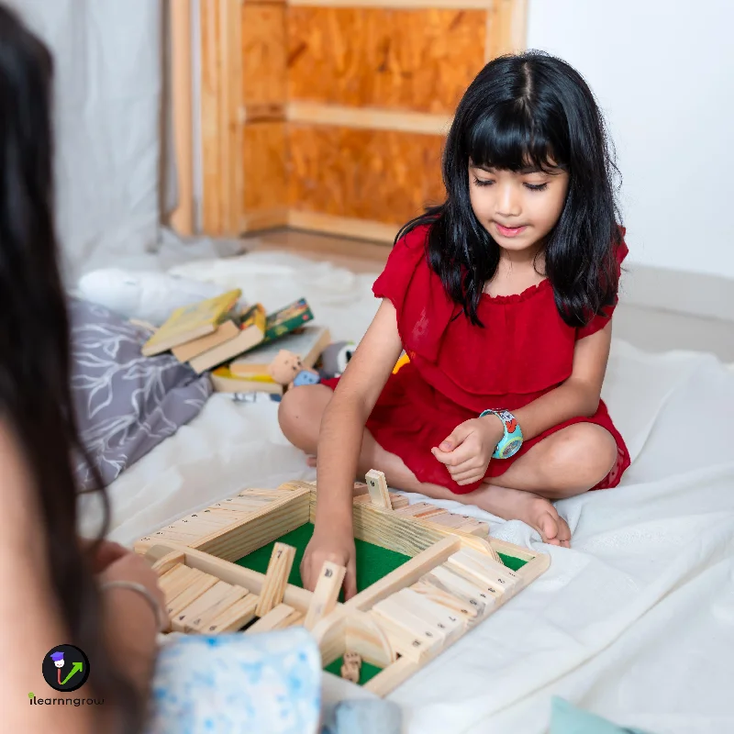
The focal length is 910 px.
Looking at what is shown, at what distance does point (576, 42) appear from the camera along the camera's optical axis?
7.67ft

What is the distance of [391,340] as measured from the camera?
3.71 ft

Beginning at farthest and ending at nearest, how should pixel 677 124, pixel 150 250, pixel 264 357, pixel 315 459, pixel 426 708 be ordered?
pixel 150 250, pixel 677 124, pixel 264 357, pixel 315 459, pixel 426 708

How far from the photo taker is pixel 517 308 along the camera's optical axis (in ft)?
3.72

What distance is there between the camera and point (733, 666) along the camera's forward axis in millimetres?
849

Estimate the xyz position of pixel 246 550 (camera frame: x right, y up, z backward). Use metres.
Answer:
(-0.13, -0.20, -0.99)

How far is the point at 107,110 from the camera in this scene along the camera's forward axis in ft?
8.23

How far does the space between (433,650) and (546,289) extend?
50cm

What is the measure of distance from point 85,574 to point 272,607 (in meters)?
0.38

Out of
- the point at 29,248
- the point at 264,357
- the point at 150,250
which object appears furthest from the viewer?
the point at 150,250

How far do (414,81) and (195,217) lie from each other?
843 mm

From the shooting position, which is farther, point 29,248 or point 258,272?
point 258,272

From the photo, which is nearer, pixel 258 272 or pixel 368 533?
pixel 368 533

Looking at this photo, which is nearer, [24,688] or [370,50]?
[24,688]

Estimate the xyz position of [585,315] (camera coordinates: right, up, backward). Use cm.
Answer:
(27, 6, -112)

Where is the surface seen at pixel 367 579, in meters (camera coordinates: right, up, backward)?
(0.00, -0.22, -0.95)

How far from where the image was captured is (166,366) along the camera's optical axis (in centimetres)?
150

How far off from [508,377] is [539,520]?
0.19m

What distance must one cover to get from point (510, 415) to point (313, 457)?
1.05 ft

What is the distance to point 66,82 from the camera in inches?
93.2

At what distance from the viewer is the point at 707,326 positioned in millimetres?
2209

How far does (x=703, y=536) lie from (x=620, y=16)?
5.43ft

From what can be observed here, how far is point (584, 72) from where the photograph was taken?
2.34 m
